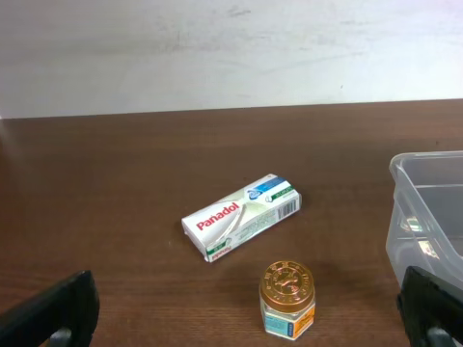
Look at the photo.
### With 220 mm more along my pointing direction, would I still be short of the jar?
No

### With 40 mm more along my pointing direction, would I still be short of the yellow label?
Yes

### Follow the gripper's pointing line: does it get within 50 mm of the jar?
No

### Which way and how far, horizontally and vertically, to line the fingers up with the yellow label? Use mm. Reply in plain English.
About 40 mm right and 129 mm down.

